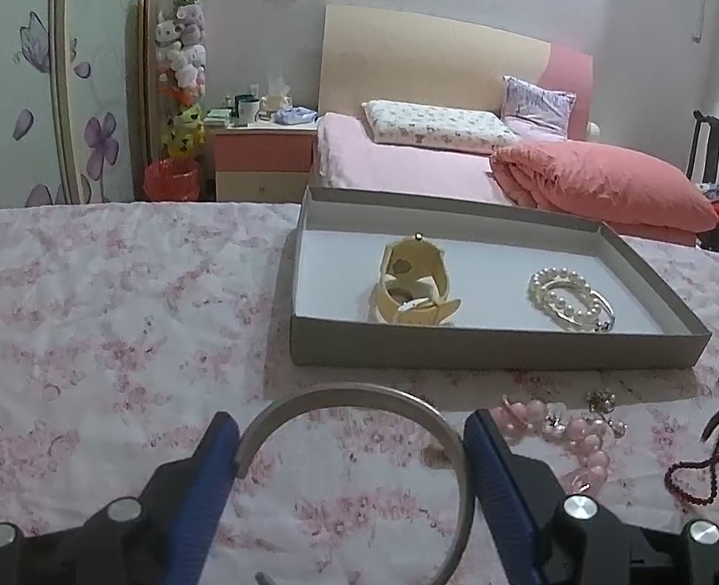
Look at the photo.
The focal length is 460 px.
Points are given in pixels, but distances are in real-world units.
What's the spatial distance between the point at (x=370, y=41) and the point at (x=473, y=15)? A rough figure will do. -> approx. 0.6 metres
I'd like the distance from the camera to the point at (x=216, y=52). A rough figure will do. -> approx. 1.9 metres
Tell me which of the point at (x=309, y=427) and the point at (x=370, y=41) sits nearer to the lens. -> the point at (x=309, y=427)
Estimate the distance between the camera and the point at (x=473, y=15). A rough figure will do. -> approx. 1.9 metres
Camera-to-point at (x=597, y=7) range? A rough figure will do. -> approx. 1.9 metres
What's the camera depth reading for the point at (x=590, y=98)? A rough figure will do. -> approx. 2.1 metres
